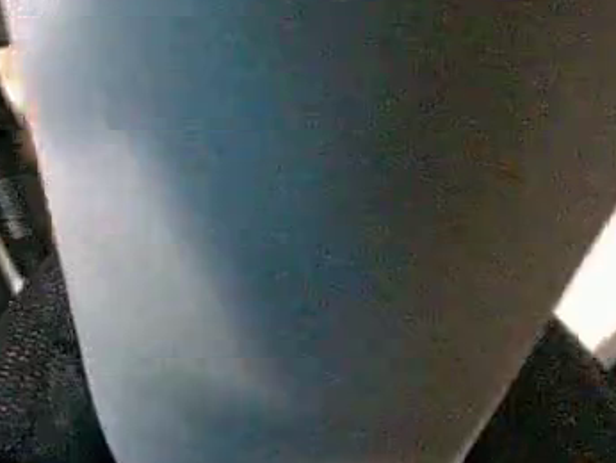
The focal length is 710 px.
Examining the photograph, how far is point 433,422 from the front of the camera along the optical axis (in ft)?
0.23

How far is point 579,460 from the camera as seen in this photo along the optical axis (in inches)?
3.00

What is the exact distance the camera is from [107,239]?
0.06 metres

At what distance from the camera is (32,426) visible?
0.07m

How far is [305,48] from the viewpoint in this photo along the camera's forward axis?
0.134 feet

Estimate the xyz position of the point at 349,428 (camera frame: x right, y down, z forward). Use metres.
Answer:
(0.004, 0.018, 0.067)

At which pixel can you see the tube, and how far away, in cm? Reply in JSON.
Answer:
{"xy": [244, 116], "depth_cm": 4.4}

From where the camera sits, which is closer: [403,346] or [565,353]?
[403,346]

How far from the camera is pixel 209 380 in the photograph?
0.06 m

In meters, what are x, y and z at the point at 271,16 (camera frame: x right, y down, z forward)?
(-0.002, -0.012, 0.040)

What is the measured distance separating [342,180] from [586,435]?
0.05 metres

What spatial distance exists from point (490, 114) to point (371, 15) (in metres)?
0.01

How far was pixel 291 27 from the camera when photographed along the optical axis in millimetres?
40

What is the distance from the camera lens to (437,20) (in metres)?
0.04

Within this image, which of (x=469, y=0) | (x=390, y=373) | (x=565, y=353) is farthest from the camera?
(x=565, y=353)

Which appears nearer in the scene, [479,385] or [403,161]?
[403,161]

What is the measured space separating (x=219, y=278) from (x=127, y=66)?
0.02m
